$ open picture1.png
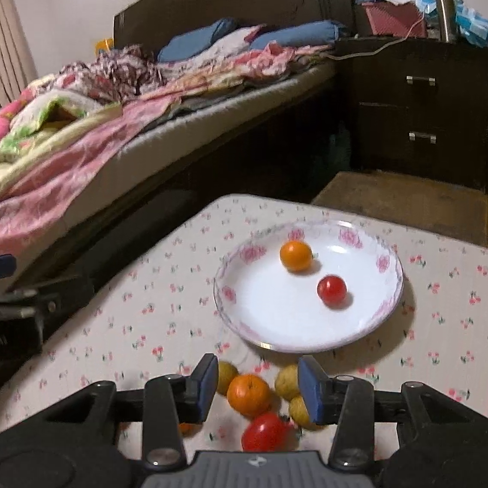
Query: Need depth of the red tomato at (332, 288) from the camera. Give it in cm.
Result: ~29.3 cm
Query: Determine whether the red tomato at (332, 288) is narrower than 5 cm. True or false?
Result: true
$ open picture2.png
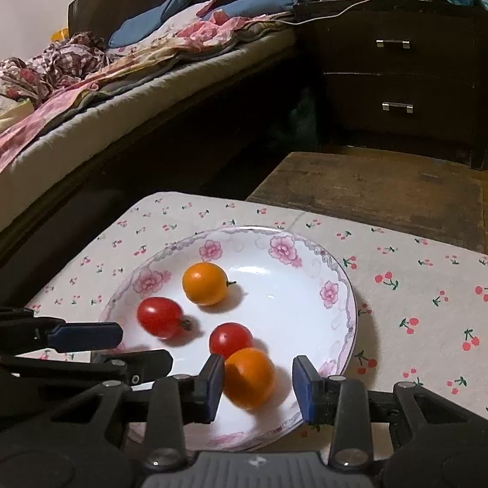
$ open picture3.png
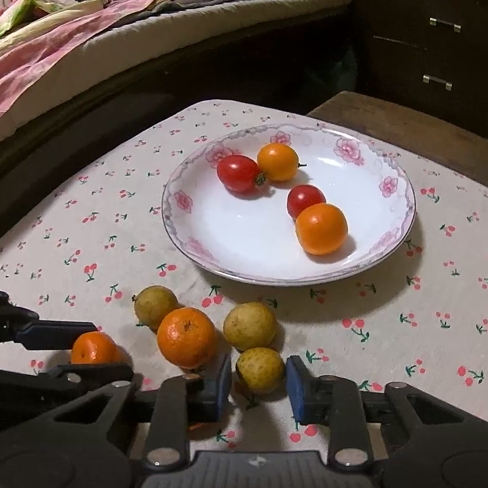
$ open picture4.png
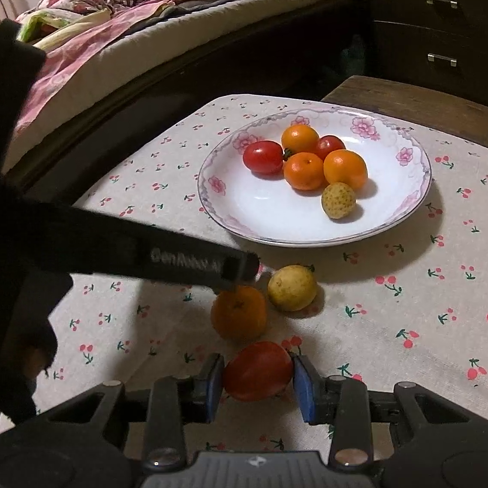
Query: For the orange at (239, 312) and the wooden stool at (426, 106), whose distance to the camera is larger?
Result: the wooden stool
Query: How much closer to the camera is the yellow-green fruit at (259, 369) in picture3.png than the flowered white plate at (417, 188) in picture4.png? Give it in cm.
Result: 4.9 cm
